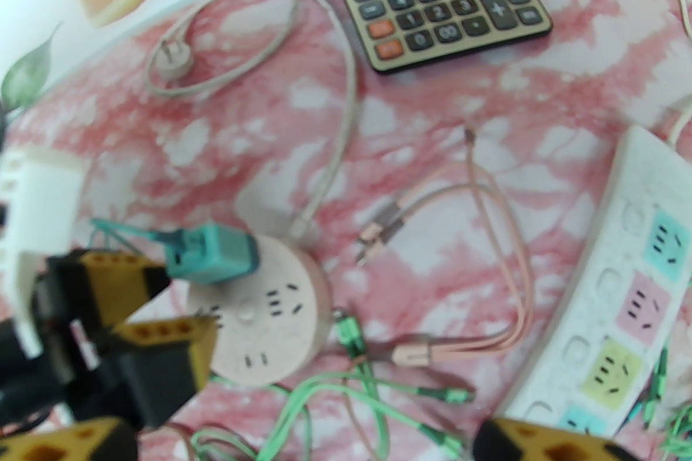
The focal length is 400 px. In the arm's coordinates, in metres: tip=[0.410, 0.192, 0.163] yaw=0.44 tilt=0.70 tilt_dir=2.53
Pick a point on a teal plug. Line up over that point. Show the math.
Teal plug: at (211, 254)
Where the gripper would land: (407, 368)
Offset right in the picture ≈ -0.092 m
Offset up in the picture ≈ 0.067 m
Picture right, in the arm's axes = (cos(yaw), sin(yaw)) = (cos(0.44), sin(0.44)) = (0.905, 0.426)
Picture up, in the arm's axes = (-sin(yaw), cos(yaw)) = (-0.426, 0.905)
Move = offset right × picture right + offset up × picture up = -0.092 × (0.905, 0.426) + 0.067 × (-0.426, 0.905) = (-0.112, 0.021) m
Target = tip + move = (0.410, 0.192) + (-0.112, 0.021) = (0.298, 0.213) m
Length of the move = √((-0.112)² + 0.021²) = 0.114 m
Lined up already (within 0.02 m)? 0.114 ≥ 0.02, so no
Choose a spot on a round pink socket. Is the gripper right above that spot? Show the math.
Round pink socket: at (264, 322)
Where the gripper would land: (407, 368)
Offset right in the picture ≈ -0.087 m
Offset up in the picture ≈ 0.030 m
Picture right, in the arm's axes = (cos(yaw), sin(yaw)) = (cos(0.44), sin(0.44)) = (0.905, 0.426)
Picture up, in the arm's axes = (-sin(yaw), cos(yaw)) = (-0.426, 0.905)
Move = offset right × picture right + offset up × picture up = -0.087 × (0.905, 0.426) + 0.030 × (-0.426, 0.905) = (-0.092, -0.010) m
Target = tip + move = (0.410, 0.192) + (-0.092, -0.010) = (0.318, 0.182) m
Length of the move = √((-0.092)² + (-0.010)²) = 0.093 m
Lined up (within 0.02 m)? 0.093 ≥ 0.02, so no
